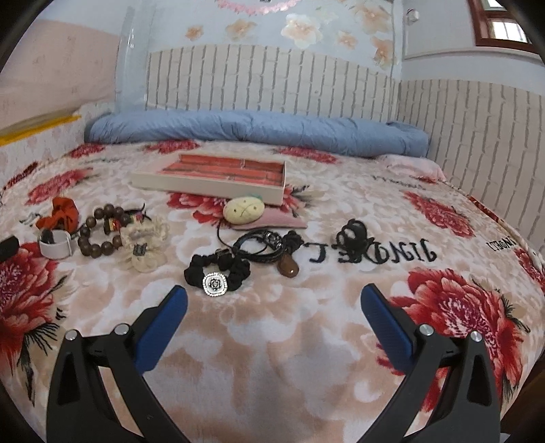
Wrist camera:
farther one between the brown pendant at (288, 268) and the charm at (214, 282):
The brown pendant.
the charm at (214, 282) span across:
2 cm.
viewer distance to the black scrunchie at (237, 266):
21 cm.
